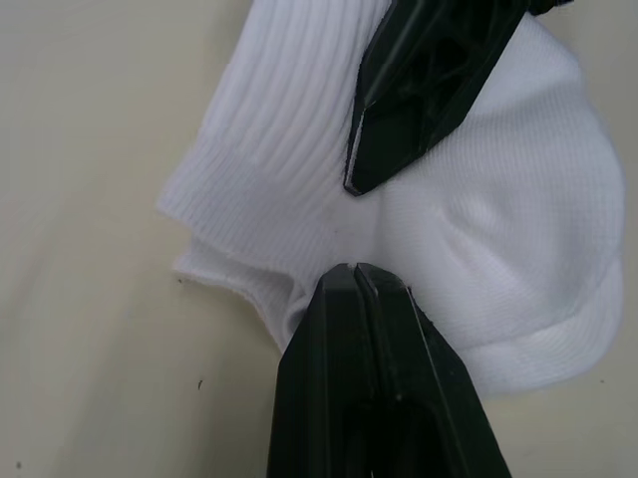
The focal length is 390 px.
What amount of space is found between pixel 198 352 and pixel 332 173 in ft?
0.189

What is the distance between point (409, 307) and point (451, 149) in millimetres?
43

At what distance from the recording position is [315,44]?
82 mm

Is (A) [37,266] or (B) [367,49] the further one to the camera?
(A) [37,266]

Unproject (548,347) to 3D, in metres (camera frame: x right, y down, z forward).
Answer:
(0.048, 0.023, 0.081)

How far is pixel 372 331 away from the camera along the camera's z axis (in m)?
0.064

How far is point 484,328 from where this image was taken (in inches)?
3.24

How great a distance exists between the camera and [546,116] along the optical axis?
0.284ft

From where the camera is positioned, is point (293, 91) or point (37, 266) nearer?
point (293, 91)

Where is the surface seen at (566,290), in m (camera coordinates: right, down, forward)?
(0.049, 0.011, 0.077)

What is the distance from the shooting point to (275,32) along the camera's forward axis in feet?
0.260

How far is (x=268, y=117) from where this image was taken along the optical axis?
3.17 inches

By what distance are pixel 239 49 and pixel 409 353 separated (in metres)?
0.064

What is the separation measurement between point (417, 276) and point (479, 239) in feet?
0.053

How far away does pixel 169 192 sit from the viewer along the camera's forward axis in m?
0.071

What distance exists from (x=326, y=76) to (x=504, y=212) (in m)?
0.048

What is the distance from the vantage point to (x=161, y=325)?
108 mm

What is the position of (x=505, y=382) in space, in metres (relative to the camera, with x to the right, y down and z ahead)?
(0.040, 0.031, 0.083)

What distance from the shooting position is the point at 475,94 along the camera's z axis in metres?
0.087

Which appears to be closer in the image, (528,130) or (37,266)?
(528,130)

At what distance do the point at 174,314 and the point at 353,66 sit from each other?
7.8 centimetres
